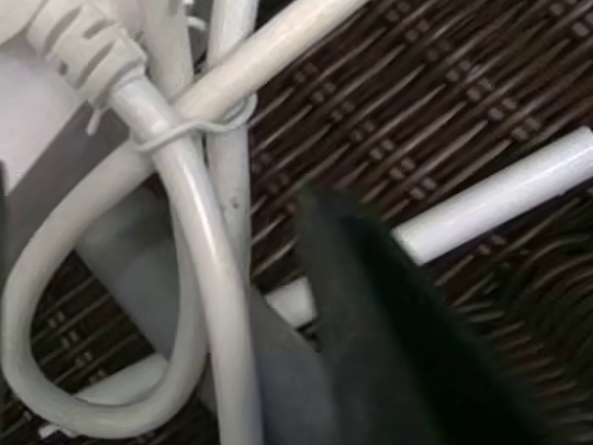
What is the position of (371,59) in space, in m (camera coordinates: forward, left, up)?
(0.205, -0.015, 0.035)

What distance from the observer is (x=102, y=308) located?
21.7 centimetres

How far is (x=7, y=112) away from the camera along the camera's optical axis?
0.455 ft

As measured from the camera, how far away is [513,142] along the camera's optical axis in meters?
0.199

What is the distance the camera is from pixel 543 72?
198 millimetres

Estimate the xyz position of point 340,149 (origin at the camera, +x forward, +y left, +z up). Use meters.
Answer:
(0.206, -0.008, 0.016)

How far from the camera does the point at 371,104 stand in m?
0.205

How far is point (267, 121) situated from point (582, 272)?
73 mm

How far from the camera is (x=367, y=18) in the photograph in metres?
0.206

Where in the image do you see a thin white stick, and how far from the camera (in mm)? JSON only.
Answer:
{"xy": [506, 189], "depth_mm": 186}

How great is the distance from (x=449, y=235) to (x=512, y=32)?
4.5cm

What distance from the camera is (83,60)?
0.122 metres

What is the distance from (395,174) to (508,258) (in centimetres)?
2.9

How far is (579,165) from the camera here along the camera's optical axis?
0.605ft
